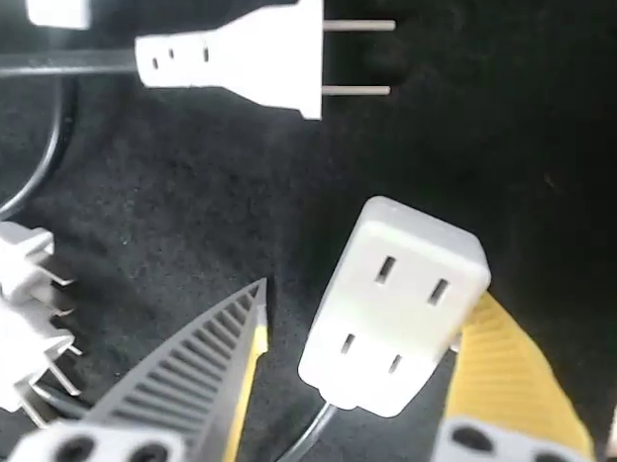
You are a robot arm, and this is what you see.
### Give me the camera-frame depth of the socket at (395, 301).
9.5 cm

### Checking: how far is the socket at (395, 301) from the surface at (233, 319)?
4.0 cm

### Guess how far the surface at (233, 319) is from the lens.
11.0 cm

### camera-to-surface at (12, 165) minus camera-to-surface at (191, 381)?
5.0 cm

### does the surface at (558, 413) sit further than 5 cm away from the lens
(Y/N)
Y

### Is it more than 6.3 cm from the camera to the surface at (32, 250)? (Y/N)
Y

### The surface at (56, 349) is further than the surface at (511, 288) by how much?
2.2 cm

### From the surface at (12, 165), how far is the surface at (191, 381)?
10.0 cm

